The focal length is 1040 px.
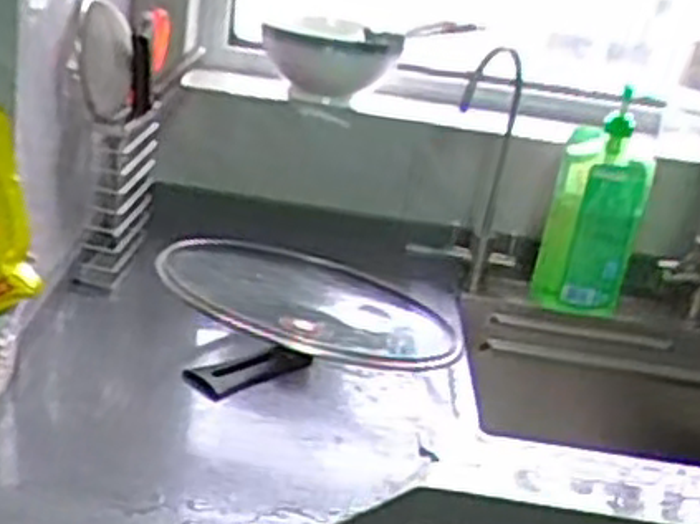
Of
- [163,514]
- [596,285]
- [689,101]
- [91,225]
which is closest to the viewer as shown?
[163,514]

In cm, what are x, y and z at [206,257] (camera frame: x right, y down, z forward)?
(-16.0, -0.6, 114.6)

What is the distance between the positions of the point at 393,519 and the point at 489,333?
0.484 metres

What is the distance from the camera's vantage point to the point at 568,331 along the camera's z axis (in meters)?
1.362

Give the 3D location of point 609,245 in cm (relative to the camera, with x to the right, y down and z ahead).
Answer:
(32.1, -2.0, 131.9)

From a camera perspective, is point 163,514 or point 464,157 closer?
point 163,514

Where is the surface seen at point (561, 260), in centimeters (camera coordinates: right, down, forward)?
(26.6, -0.1, 133.6)

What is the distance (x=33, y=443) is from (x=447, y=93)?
2.759ft

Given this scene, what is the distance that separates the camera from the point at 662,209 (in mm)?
1427

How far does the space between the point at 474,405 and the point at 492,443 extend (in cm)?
6.3

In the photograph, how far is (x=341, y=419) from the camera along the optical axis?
1.020 meters

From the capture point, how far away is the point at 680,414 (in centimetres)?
140.4

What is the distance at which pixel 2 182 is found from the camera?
90.0 cm

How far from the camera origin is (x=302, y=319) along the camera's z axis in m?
1.093

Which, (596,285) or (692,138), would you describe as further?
(692,138)

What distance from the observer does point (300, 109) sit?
1429 mm

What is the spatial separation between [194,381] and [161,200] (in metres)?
0.371

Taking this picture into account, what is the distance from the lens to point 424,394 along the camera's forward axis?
3.601 feet

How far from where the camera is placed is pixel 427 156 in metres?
1.393

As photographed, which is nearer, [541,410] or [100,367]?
[100,367]

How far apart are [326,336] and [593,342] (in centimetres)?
44.9

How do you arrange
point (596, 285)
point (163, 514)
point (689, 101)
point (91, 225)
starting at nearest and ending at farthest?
point (163, 514), point (91, 225), point (596, 285), point (689, 101)

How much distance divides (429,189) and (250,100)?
0.909 feet
